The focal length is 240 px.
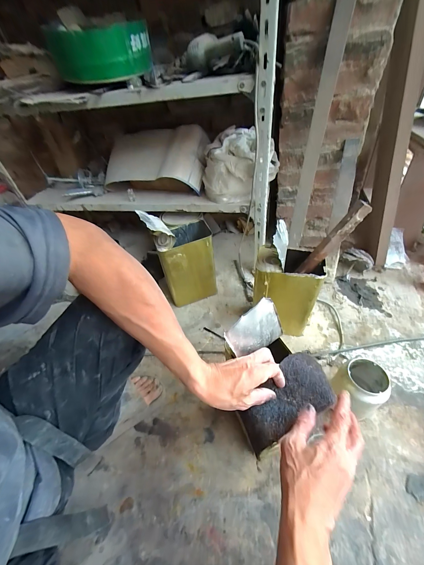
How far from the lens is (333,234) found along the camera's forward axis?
1.854 ft

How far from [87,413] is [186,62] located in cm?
85.5

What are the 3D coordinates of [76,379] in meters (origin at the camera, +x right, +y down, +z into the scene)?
(-0.203, 0.146, 0.361)

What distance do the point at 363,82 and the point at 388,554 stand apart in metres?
1.00

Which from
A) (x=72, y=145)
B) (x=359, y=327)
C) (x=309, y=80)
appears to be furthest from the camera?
(x=72, y=145)

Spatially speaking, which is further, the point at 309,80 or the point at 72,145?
the point at 72,145

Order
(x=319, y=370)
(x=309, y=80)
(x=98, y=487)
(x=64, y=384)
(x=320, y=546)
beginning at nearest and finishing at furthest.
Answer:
(x=320, y=546) → (x=64, y=384) → (x=319, y=370) → (x=98, y=487) → (x=309, y=80)

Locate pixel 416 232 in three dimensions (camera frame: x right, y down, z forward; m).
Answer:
(0.805, -0.197, 0.950)

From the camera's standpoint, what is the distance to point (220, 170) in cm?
75.2

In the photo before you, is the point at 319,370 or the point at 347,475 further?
the point at 319,370

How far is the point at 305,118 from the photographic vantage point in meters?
0.69

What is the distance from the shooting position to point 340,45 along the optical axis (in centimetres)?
54.1

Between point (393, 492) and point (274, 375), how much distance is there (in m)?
0.40

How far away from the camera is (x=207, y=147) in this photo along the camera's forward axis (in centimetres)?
76.4

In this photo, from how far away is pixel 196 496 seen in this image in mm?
501

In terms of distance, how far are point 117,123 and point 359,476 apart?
1349 mm

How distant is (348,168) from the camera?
73.8cm

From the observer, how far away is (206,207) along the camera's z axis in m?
0.82

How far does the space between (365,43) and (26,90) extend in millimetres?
920

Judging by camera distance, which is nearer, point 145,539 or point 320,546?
point 320,546

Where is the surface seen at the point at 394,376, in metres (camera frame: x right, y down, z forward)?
(0.486, 0.249, 0.641)

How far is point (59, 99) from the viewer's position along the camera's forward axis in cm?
68.1

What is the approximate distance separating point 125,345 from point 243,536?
1.438 ft
